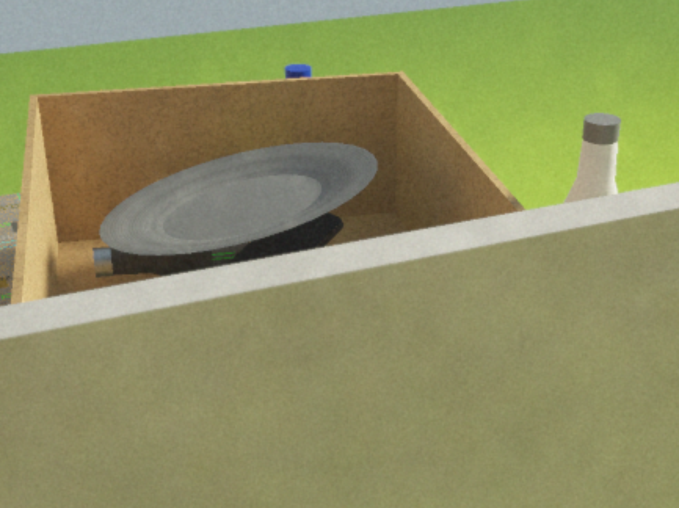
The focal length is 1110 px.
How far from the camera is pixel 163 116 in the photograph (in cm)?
119.9

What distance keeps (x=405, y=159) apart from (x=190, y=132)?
23.7 centimetres

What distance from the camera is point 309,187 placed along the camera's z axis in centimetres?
104.9

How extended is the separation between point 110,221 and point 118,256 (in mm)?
72

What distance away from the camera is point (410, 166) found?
1.220 m

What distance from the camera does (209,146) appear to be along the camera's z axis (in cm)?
122.4

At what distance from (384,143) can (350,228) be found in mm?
104

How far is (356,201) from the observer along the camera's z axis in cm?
129.0

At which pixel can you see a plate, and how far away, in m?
[239,198], 1.065 m

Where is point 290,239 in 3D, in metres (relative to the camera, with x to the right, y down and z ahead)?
(-0.048, -0.015, 1.103)

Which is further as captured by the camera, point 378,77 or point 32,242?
point 378,77

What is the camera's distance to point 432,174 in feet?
3.728

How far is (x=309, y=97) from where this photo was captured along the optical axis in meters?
1.224

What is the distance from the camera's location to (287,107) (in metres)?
1.223

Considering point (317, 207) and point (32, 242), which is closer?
point (32, 242)

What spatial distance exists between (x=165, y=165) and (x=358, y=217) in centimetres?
23.1

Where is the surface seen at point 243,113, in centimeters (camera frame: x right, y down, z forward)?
(-10.4, -15.2, 121.6)
